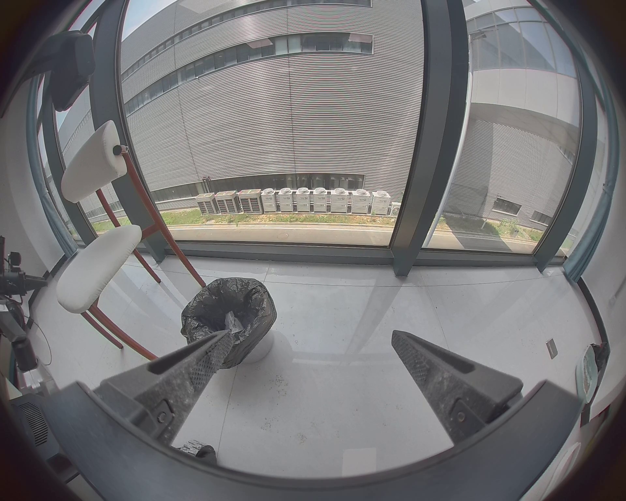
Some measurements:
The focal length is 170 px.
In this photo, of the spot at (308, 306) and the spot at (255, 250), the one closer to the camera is the spot at (308, 306).
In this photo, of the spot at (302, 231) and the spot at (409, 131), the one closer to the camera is the spot at (409, 131).
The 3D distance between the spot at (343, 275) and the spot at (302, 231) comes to 0.30 metres.
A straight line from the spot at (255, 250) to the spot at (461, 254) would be 1.21 metres long.
